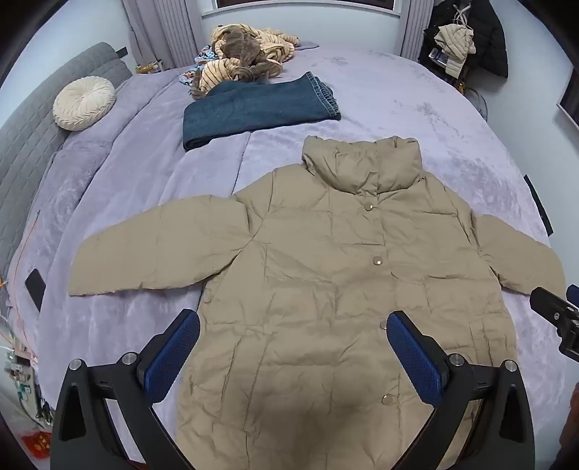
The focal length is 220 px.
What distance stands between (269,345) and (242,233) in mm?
171

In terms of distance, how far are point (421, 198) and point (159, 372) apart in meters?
0.39

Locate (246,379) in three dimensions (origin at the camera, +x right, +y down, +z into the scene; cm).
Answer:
(-5.5, 16.6, 24.2)

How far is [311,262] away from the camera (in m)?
0.31

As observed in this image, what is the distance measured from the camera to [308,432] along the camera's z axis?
0.637ft

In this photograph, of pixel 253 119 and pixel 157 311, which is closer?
pixel 157 311

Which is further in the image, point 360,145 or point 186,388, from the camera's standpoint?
point 360,145

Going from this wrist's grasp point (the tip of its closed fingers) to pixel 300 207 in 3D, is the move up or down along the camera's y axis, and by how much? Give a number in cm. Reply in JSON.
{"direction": "up", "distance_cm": 9.7}

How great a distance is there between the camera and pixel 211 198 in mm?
383

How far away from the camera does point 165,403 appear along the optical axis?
245mm

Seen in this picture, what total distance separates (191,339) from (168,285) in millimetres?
250

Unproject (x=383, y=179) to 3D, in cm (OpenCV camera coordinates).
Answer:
(15.2, -11.2, 33.7)

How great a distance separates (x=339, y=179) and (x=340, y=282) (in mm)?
173

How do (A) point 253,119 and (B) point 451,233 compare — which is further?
(A) point 253,119

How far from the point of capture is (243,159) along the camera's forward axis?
0.46 metres

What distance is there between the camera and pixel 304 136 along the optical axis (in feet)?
1.53

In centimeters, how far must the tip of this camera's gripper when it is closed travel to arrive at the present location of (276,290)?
16.3

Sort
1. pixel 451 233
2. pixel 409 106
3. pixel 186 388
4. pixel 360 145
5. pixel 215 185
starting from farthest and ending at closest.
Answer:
1. pixel 409 106
2. pixel 215 185
3. pixel 360 145
4. pixel 451 233
5. pixel 186 388

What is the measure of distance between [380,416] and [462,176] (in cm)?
45.5

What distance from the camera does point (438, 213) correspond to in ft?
1.00

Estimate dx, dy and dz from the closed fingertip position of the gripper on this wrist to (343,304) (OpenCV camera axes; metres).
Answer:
(0.065, 0.036, 0.136)

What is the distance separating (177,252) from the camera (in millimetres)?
329

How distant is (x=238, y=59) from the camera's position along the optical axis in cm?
55.2

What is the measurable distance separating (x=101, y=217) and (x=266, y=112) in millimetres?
535

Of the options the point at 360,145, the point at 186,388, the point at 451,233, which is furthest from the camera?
the point at 360,145

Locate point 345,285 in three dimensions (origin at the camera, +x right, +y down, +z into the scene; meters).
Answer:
(0.070, 0.050, 0.282)

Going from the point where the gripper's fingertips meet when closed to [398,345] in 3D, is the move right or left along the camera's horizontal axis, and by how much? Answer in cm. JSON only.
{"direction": "right", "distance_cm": 5.2}
